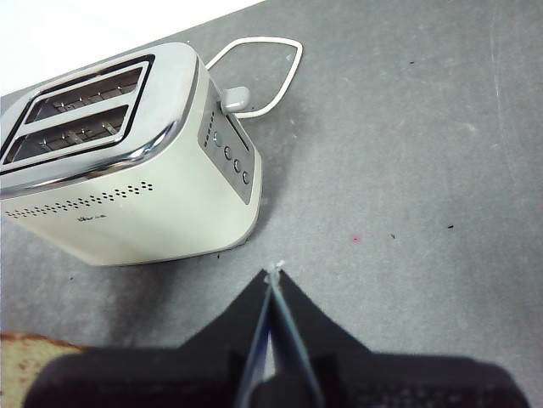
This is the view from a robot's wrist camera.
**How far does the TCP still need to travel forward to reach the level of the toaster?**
roughly 0.178 m

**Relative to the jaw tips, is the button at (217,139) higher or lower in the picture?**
higher

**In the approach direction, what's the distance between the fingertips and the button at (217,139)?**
roughly 0.240 m

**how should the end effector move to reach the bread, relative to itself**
left by 0.149 m, down by 0.093 m, forward by 0.066 m

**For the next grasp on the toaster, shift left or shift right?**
left

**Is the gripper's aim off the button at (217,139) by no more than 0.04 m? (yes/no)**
no

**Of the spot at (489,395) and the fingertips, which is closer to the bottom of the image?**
the spot at (489,395)

